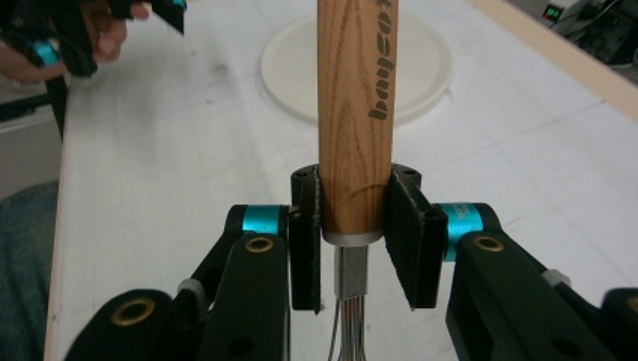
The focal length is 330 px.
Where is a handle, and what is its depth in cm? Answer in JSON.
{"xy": [357, 29], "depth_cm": 8.2}
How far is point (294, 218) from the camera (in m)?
0.079
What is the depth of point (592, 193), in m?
0.259
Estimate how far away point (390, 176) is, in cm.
9.8
